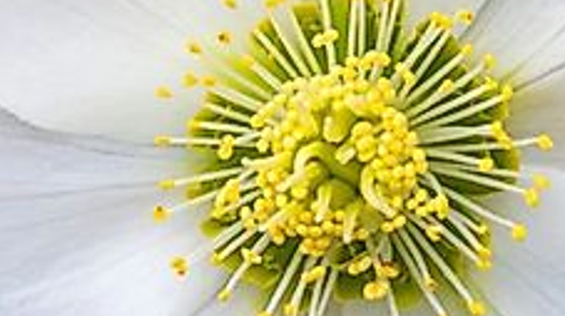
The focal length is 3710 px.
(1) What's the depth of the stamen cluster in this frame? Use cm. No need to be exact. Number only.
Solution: 27
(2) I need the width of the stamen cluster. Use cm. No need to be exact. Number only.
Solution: 3
